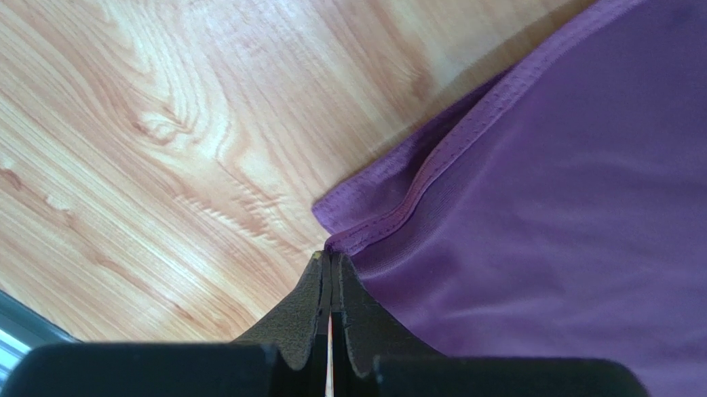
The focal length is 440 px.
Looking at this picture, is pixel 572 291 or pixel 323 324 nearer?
pixel 323 324

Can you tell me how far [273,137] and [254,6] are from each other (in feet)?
0.155

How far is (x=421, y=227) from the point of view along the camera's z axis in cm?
17.9

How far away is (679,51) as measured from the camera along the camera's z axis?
0.137 meters

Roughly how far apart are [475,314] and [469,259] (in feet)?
0.110

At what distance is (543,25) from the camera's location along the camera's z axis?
137 millimetres

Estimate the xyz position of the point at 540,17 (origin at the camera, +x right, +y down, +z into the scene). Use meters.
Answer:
(0.056, -0.055, 0.136)

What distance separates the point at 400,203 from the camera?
17.6 centimetres

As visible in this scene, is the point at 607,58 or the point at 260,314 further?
the point at 260,314

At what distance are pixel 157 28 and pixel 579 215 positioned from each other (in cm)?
16.9

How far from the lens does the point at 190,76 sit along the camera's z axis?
157 mm

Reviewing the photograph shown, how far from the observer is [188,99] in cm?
16.2

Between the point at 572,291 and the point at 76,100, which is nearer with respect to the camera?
the point at 76,100

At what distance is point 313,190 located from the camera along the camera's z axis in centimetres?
18.1

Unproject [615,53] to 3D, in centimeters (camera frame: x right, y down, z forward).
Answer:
(8.0, -4.5, 13.9)

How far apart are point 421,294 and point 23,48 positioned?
18.5 cm

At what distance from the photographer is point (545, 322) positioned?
0.206 metres
